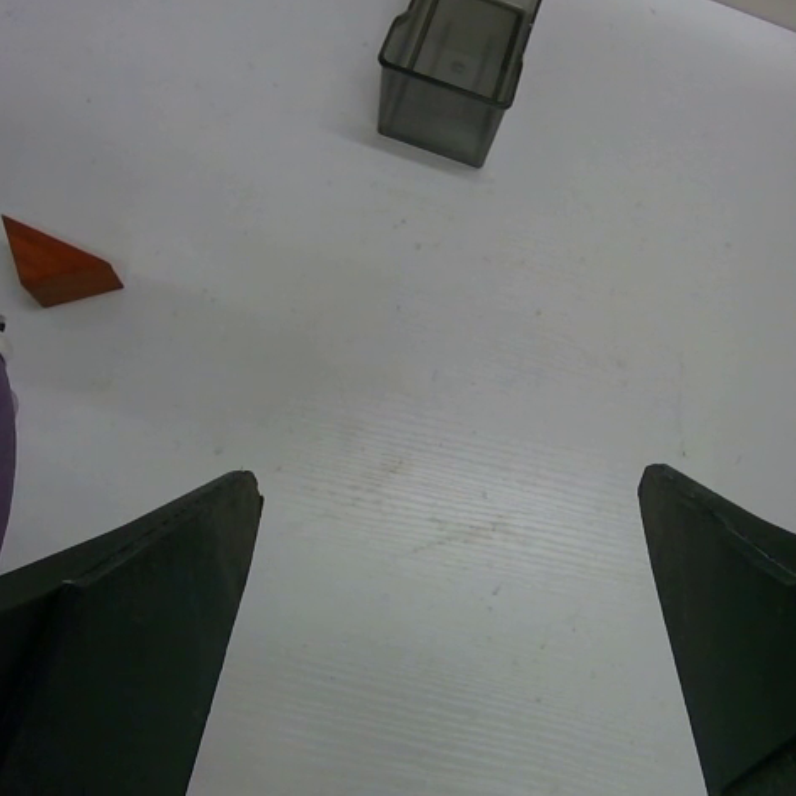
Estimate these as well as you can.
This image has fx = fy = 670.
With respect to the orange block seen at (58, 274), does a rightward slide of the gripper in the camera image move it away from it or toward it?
away from it
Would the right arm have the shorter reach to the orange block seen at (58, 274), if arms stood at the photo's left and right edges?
no
